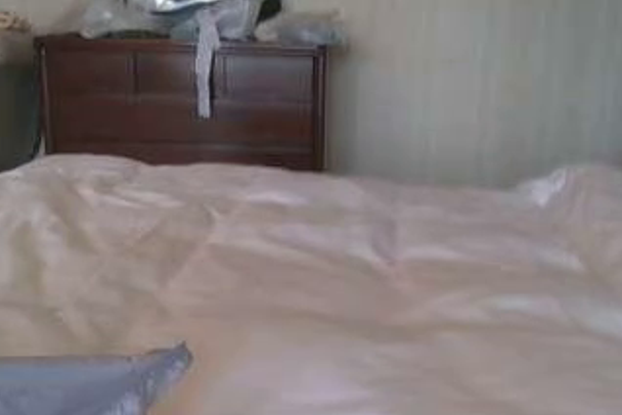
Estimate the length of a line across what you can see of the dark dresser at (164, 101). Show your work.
True span ≈ 114.8 cm
Opposite edges: (43, 96), (323, 108)
Span in pixels = √((323 − 43)² + (108 − 96)²) = 280 px
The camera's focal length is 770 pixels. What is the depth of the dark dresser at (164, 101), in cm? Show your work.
Depth = focal length × true span / span in pixels = 770 × 114.8 / 280 = 315.7 cm
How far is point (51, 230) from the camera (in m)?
1.144
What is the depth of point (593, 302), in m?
0.876
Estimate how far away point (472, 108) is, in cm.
356.1
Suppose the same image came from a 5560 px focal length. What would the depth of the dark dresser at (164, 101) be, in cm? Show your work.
Depth = focal length × true span / span in pixels = 5560 × 114.8 / 280 = 2279.6 cm
